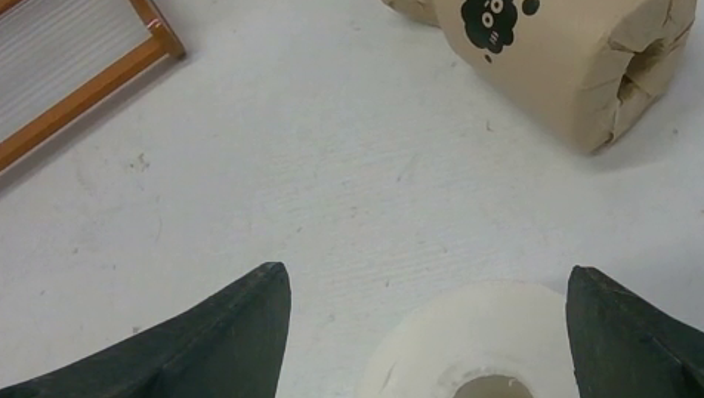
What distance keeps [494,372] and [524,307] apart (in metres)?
0.027

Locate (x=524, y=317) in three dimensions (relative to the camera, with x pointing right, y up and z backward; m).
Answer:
(0.066, -0.045, -0.239)

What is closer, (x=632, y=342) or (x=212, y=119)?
(x=632, y=342)

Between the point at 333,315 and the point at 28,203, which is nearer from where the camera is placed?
the point at 333,315

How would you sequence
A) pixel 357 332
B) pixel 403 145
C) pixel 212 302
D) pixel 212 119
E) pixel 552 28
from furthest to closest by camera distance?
pixel 212 119 → pixel 403 145 → pixel 357 332 → pixel 552 28 → pixel 212 302

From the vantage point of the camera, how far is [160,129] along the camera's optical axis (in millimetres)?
499

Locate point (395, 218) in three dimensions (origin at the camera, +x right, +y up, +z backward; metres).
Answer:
(0.028, -0.012, -0.395)

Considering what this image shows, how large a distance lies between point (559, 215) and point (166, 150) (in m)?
0.287

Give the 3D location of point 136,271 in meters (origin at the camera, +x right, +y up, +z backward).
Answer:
(-0.140, -0.048, -0.446)

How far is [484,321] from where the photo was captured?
0.801 ft

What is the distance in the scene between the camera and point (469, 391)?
0.778ft

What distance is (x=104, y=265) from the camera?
0.458m

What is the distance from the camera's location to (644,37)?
0.299 meters

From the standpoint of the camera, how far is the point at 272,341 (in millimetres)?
139

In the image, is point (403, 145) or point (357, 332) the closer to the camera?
point (357, 332)

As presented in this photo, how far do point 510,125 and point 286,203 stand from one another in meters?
0.154

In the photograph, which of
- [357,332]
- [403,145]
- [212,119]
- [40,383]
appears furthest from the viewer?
[212,119]

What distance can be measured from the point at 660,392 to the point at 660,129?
317 mm

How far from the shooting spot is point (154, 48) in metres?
0.506

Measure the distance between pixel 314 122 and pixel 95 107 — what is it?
194 mm

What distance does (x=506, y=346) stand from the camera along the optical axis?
237 millimetres

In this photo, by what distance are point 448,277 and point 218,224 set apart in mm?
164

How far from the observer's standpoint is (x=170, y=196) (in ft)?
1.529
